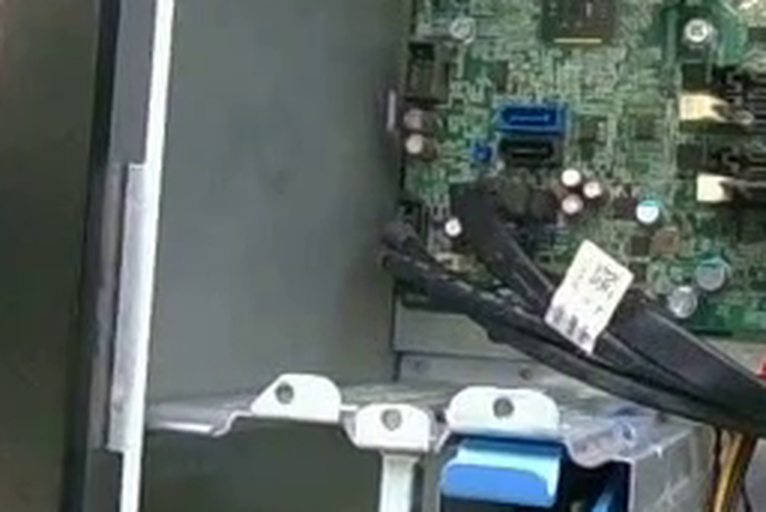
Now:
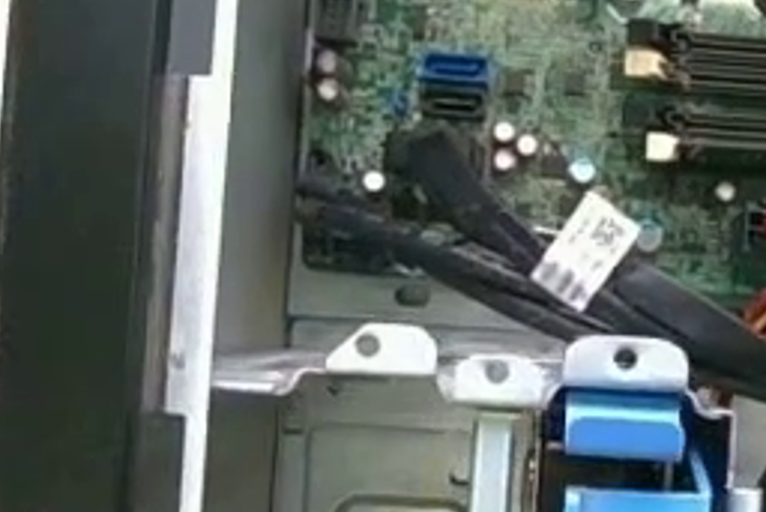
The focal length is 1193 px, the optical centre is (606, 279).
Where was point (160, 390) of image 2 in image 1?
[103, 431]
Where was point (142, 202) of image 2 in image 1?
[81, 274]
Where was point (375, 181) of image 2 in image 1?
[454, 227]
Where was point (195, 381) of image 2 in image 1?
[131, 424]
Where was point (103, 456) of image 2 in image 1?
[49, 486]
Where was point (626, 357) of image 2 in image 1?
[504, 407]
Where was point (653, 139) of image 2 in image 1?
[703, 181]
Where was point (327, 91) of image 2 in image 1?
[413, 146]
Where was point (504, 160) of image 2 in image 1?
[571, 204]
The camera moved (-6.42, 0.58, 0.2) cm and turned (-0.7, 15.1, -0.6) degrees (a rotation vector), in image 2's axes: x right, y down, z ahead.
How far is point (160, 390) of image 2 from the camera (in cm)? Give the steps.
In image 1: (103, 431)
Lens distortion: small
With the camera's turn undone = (103, 431) rotated by (0.7, -15.1, 0.6) degrees = (-325, 433)
Shift in x = -325 - 160 = -485 px
Pixels from centre = -325 - 606 = -931 px
Depth = (focal length * move right - pixels from centre * move ahead) / shift = (1193 * (-6.42) - (-931) * 0.2) / (-485) = (-7659.06 - (-186.2)) / (-485) = -7472.86 / (-485) = 15.4 cm
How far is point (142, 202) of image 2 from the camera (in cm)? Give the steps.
In image 1: (81, 274)
Lens distortion: small
With the camera's turn undone = (81, 274) rotated by (0.7, -15.1, 0.6) degrees = (-355, 249)
Shift in x = -355 - 142 = -497 px
Pixels from centre = -355 - 606 = -961 px
Depth = (focal length * move right - pixels from centre * move ahead) / shift = (1193 * (-6.42) - (-961) * 0.2) / (-497) = (-7659.06 - (-192.2)) / (-497) = -7466.86 / (-497) = 15.0 cm
